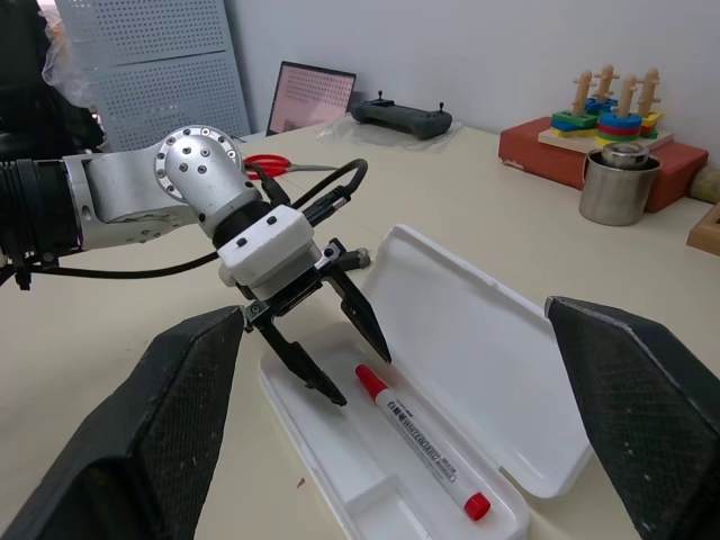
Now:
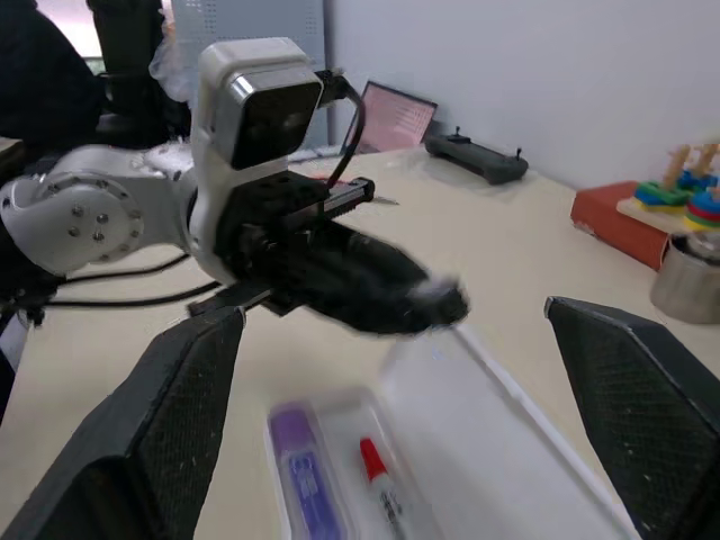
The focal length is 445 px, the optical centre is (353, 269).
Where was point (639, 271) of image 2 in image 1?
[567, 194]
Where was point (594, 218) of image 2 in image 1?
[520, 153]
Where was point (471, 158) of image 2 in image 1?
[398, 118]
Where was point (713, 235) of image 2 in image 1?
[623, 146]
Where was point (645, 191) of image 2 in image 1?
[560, 120]
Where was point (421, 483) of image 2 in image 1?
[420, 390]
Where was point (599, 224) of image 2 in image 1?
[525, 157]
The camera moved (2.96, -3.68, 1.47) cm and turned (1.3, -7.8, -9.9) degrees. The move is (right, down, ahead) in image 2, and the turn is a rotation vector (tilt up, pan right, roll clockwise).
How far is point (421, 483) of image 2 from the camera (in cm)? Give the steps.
In image 1: (420, 390)
Lens distortion: small
Corrected for the turn = (420, 390) rotated by (-1.3, 7.8, 9.9) degrees = (460, 420)
Disparity in y = 420 - 483 = -63 px
Pixels from centre = 420 - 269 = 151 px
Depth = (focal length * move down - pixels from centre * move ahead) / disparity = (445 * (-3.68) - 151 * 1.47) / (-63) = (-1637.6 - 221.97) / (-63) = -1859.57 / (-63) = 29.5 cm
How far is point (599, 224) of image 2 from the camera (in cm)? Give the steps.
In image 1: (525, 157)
Lens distortion: small
Corrected for the turn = (525, 157) rotated by (-1.3, 7.8, 9.9) degrees = (615, 199)
Disparity in y = 199 - 224 = -25 px
Pixels from centre = 199 - 269 = -70 px
Depth = (focal length * move down - pixels from centre * move ahead) / disparity = (445 * (-3.68) - (-70) * 1.47) / (-25) = (-1637.6 - (-102.9)) / (-25) = -1534.7 / (-25) = 61.4 cm
